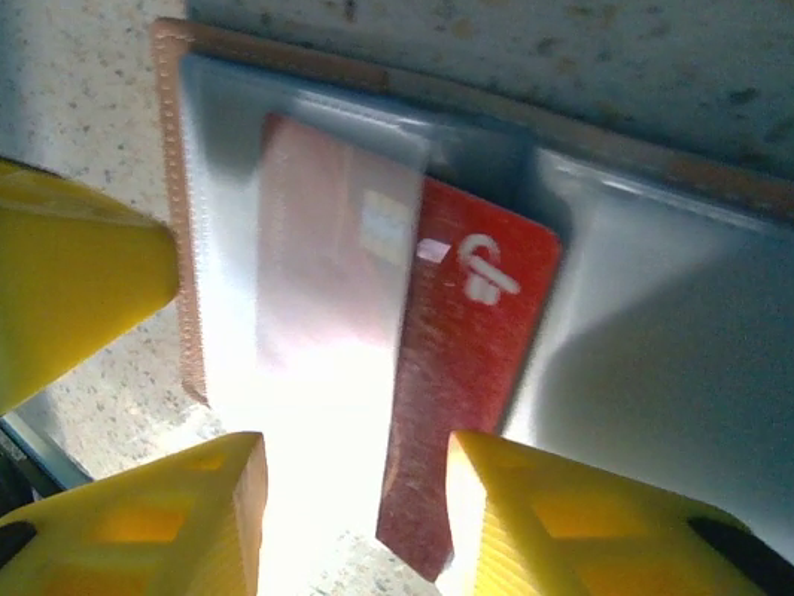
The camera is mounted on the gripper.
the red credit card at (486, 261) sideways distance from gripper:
right: 1.6 cm
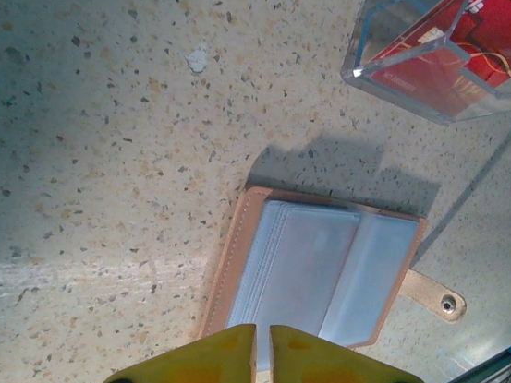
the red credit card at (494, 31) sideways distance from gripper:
right: 10.2 cm
